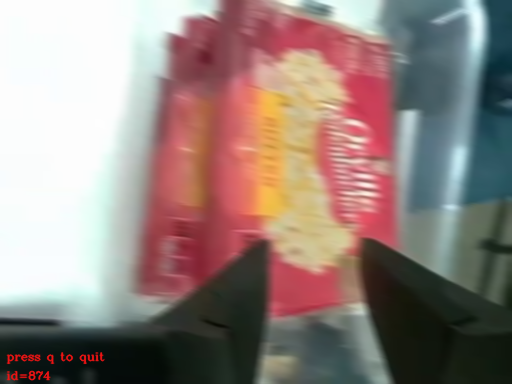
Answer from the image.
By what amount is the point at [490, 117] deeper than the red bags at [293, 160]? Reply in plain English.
The distance from the camera to the point at [490, 117] minus the distance to the red bags at [293, 160] comes out to 15.2 inches.

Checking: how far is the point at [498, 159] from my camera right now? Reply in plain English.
From the viewpoint of this photo, the point at [498, 159] is 22.0 inches away.

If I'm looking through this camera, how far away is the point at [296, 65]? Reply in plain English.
The depth of the point at [296, 65] is 7.5 inches.

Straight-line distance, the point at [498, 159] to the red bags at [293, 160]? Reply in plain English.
Measured in 3D, the distance from the point at [498, 159] to the red bags at [293, 160] is 21.5 inches.

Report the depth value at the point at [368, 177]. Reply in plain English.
The range from the camera to the point at [368, 177] is 7.8 inches.

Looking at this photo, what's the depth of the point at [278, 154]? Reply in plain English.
The camera is separated from the point at [278, 154] by 7.1 inches.

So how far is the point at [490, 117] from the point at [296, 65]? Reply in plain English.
The estimated distance from the point at [296, 65] to the point at [490, 117] is 21.5 inches.

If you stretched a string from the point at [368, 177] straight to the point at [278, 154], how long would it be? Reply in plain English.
The actual distance between the point at [368, 177] and the point at [278, 154] is close to 2.3 inches.

